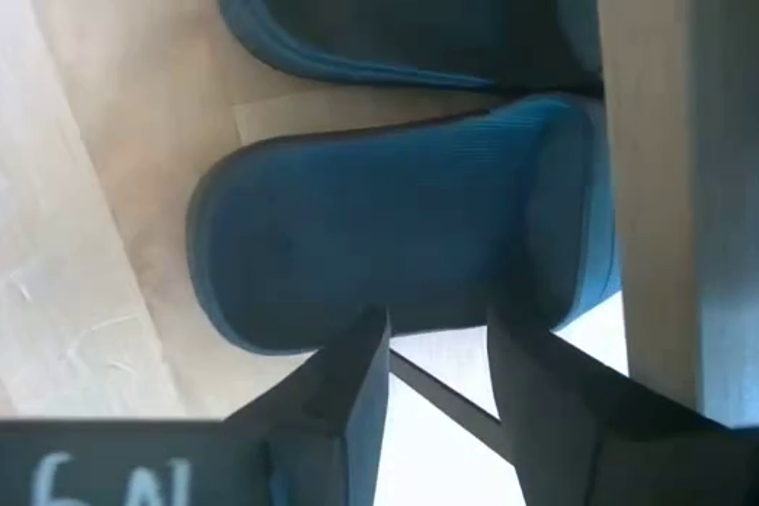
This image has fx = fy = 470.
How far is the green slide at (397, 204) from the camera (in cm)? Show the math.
Actual span: about 7.8 cm
Edges: (390, 127), (410, 331)
Span in pixels = sqrt((410 - 390)^2 + (331 - 127)^2) = 205 px
Distance = focal length * actual span / span in pixels = 470 * 7.8 / 205 = 17.9 cm
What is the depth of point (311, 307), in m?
0.167
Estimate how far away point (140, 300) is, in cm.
16.7
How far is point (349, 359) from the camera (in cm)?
7.8
